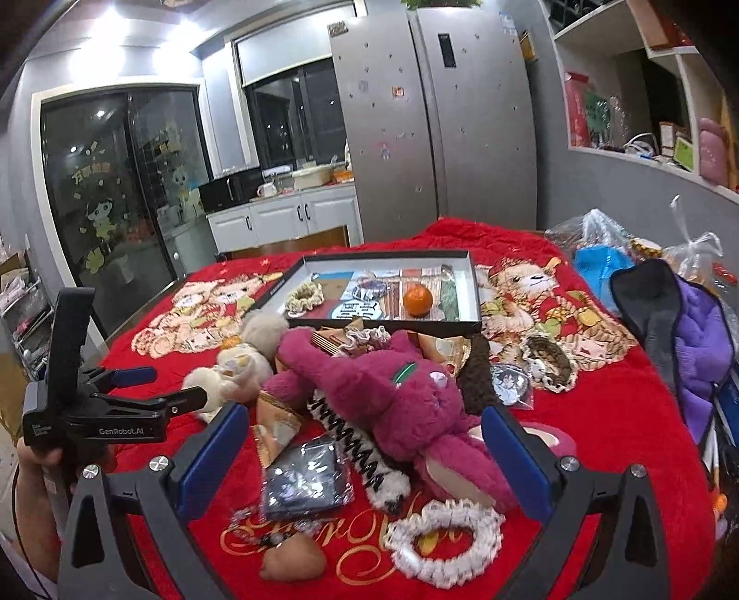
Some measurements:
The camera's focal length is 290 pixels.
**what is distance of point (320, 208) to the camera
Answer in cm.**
178.0 cm.

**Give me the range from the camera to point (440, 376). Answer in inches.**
7.5 in or so.

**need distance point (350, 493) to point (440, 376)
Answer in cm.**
Around 10.5 cm.

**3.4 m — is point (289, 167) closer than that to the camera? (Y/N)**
Y.

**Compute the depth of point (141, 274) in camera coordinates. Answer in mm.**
Somewhere near 1516 mm.

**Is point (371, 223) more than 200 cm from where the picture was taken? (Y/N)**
N.

